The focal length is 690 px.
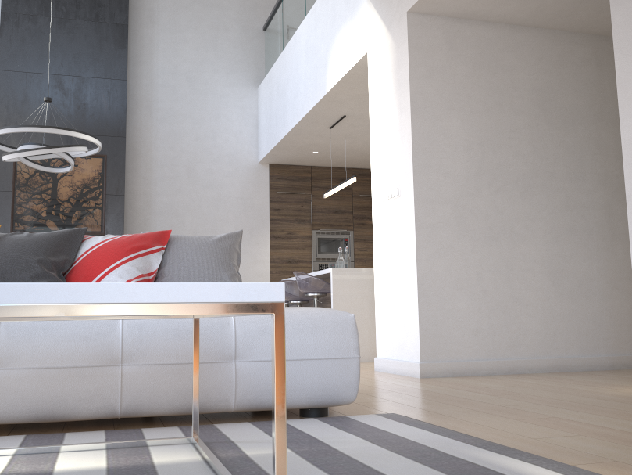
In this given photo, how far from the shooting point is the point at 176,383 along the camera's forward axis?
252 cm

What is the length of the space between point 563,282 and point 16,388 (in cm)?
378

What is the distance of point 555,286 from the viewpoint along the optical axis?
4.90 meters

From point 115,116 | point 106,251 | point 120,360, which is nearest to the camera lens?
point 120,360

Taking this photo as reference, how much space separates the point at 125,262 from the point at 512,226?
2.82 m

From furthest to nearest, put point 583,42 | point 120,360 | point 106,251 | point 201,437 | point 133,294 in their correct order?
point 583,42 > point 106,251 > point 120,360 > point 201,437 > point 133,294

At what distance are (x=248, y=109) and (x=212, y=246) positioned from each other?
248 inches

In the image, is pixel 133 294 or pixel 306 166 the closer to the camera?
pixel 133 294

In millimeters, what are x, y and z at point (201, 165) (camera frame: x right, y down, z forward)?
(-1510, -952, 9132)

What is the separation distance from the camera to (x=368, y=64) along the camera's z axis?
18.0 ft

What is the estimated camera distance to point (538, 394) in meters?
3.48

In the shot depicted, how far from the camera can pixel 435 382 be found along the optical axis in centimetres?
421

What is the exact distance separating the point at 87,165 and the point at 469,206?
5.30 meters

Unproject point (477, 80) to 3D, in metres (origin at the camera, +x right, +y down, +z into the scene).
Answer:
(1.15, -1.12, 4.91)

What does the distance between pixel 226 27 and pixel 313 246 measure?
127 inches

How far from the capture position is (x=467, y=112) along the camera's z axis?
4.86m

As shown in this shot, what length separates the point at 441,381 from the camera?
4.25 metres

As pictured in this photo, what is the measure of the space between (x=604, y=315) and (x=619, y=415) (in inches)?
96.6

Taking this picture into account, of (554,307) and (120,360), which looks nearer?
(120,360)

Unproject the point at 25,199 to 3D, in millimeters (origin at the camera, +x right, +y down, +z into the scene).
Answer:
(-3425, -442, 8116)

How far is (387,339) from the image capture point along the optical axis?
5041 millimetres

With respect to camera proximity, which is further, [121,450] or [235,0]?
[235,0]

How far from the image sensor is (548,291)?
4.88m
